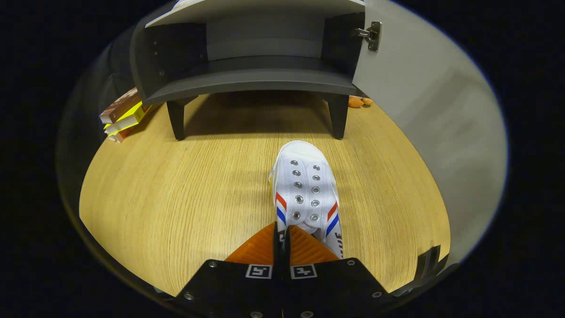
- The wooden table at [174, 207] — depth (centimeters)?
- ~17 cm
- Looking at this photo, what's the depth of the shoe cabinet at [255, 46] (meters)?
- ~0.33 m
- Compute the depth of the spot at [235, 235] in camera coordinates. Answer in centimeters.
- ~15 cm
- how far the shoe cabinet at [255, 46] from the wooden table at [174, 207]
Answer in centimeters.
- ~48 cm
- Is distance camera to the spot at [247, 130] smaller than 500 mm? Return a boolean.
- True
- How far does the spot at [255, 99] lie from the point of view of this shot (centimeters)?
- ~36 cm
